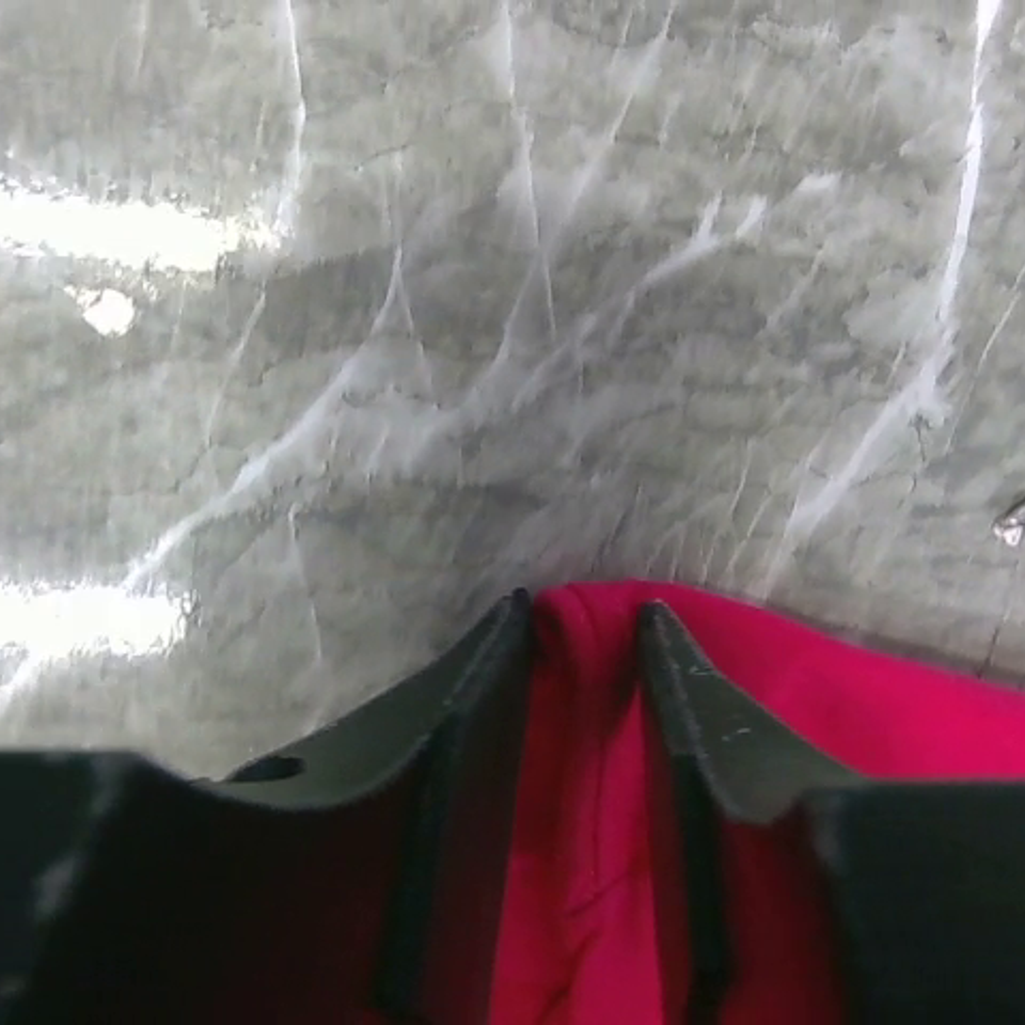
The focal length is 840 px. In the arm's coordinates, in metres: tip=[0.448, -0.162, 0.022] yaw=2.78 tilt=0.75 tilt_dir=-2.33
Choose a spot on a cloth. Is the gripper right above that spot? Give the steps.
Cloth: at (902, 720)
Where the gripper would land: (582, 616)
Gap right in the image ≈ 0.065 m
Gap up in the image ≈ -0.025 m
Image right, in the arm's axes = (cos(yaw), sin(yaw)) = (cos(2.78), sin(2.78)) = (-0.935, 0.354)
Image up, in the arm's axes = (-sin(yaw), cos(yaw)) = (-0.354, -0.935)
Move = gap right * image right + gap up * image up = 0.065 * (-0.935, 0.354) + (-0.025) * (-0.354, -0.935) = (-0.052, 0.046) m
Target = tip + move = (0.448, -0.162) + (-0.052, 0.046) = (0.396, -0.116) m
Length of the move = sqrt((-0.052)^2 + 0.046^2) = 0.069 m
Lined up (within 0.02 m)? 0.069 >= 0.02, so no
